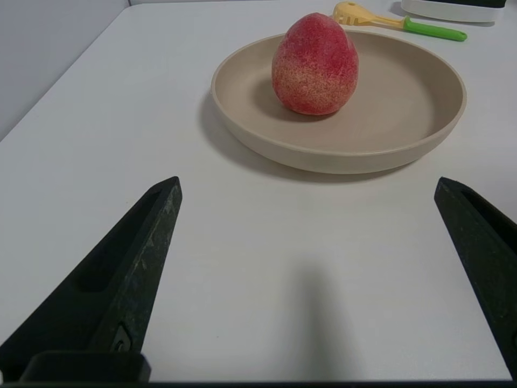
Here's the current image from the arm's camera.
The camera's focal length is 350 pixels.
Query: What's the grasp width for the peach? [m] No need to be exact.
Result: Looks like 0.07 m.
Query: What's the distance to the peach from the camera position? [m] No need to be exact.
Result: Maybe 0.26 m.
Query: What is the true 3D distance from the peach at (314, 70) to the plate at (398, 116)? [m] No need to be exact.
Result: Close to 0.09 m.
